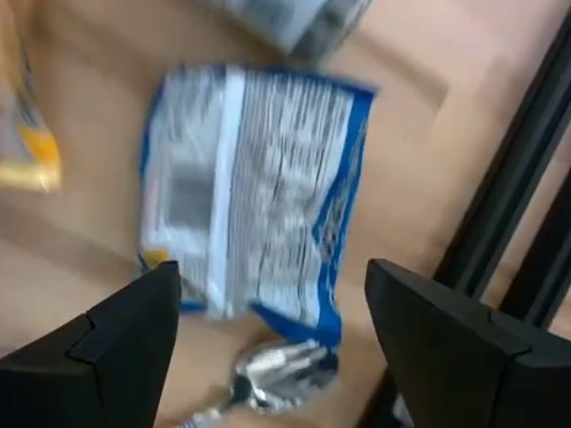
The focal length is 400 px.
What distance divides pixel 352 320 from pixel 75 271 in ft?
0.529

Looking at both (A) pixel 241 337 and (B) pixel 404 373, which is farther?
(A) pixel 241 337

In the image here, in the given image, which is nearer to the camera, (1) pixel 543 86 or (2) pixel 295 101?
(2) pixel 295 101

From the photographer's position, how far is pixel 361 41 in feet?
0.770

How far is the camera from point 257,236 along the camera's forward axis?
0.195 m

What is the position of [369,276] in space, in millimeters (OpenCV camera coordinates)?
(22, 17, 110)

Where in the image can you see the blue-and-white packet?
(247,186)

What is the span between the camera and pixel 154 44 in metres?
0.203

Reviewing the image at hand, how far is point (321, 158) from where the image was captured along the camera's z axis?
199mm

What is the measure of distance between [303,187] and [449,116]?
117 millimetres

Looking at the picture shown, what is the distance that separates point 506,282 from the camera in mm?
267

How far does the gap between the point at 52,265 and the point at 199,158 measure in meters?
0.098

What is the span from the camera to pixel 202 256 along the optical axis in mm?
187

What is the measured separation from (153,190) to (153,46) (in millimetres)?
80

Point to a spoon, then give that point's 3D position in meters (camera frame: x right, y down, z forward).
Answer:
[277,372], at (-0.005, 0.088, 0.223)

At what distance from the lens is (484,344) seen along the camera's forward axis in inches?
2.62

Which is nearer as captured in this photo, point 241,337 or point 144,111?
point 144,111

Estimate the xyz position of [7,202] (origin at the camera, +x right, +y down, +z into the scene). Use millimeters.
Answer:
(-140, -6, 188)

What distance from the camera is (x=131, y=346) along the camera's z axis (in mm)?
68
